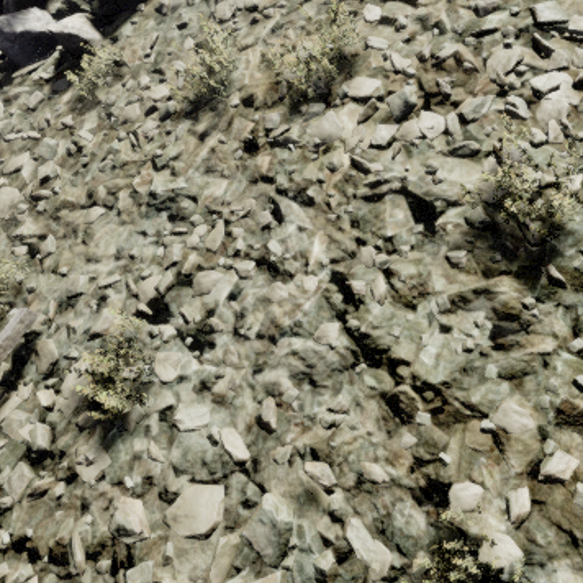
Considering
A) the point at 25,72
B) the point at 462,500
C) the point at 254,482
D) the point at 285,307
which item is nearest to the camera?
the point at 462,500

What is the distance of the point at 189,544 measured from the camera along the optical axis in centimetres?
219

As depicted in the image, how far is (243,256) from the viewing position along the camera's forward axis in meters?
2.50

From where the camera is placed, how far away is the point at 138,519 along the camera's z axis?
7.62 feet

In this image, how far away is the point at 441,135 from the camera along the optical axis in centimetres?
217

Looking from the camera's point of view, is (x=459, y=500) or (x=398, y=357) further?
(x=398, y=357)

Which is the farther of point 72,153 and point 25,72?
point 25,72

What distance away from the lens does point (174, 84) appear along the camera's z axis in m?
3.22

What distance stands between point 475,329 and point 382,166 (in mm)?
858

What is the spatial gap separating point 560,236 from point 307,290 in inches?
41.3

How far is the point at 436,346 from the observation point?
1.91 metres

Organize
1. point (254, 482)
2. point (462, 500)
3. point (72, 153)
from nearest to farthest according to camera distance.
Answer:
point (462, 500), point (254, 482), point (72, 153)

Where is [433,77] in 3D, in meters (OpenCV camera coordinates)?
(0.67, -1.01, 2.29)

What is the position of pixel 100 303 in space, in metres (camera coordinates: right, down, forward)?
(-0.93, 0.03, 2.87)

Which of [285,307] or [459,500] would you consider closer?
[459,500]

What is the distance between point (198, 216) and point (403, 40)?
4.46 ft

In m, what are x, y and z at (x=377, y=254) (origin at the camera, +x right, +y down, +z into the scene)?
(0.37, -0.16, 2.15)

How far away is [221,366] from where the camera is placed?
2371mm

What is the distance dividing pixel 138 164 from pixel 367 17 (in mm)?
1539

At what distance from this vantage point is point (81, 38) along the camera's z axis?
3.66 meters

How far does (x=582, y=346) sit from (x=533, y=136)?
845mm

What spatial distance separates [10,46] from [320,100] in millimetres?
2763

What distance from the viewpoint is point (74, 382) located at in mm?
2736
